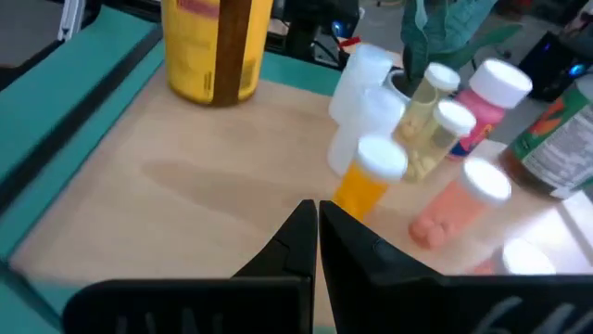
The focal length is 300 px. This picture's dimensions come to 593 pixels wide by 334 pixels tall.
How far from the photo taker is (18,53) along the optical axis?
0.425 meters

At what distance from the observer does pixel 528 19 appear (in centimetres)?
383.0

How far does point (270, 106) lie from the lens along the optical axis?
248 millimetres

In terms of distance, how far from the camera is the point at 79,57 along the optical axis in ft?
1.467

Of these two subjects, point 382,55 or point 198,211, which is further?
point 382,55

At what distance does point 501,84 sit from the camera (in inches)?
8.25

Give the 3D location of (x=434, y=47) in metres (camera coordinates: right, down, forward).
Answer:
(0.199, -0.168, 0.427)

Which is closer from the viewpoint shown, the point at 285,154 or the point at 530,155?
the point at 285,154

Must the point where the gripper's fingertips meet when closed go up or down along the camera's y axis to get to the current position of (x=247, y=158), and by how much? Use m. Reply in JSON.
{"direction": "up", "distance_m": 0.024}

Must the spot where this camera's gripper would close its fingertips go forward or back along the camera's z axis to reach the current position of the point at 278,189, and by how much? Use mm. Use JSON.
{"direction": "forward", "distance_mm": 83}

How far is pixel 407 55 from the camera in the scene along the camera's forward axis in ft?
1.492

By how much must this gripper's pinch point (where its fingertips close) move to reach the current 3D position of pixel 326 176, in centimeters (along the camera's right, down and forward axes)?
(1.2, -1.1, 10.1)

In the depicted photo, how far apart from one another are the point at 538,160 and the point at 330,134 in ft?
0.564

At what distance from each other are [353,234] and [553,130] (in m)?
0.246

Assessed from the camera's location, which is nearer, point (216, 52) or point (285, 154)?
point (216, 52)

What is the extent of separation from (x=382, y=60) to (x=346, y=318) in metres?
0.194

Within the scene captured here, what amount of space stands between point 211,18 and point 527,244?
19.8 centimetres

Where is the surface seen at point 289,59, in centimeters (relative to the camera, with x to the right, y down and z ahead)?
(-0.9, -20.3, 58.0)

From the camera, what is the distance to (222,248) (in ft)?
0.515

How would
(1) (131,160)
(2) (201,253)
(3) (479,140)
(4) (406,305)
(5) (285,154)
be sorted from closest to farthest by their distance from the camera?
(4) (406,305) → (2) (201,253) → (1) (131,160) → (5) (285,154) → (3) (479,140)

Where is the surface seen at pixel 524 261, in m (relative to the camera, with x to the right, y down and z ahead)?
(0.094, 0.039, 0.122)

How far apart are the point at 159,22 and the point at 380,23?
2.933m

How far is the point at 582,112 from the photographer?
215 millimetres

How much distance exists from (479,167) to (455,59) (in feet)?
1.099

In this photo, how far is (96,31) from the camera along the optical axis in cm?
49.9

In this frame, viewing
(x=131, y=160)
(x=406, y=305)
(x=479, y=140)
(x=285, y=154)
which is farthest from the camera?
(x=479, y=140)

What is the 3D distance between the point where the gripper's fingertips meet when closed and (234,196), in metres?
0.085
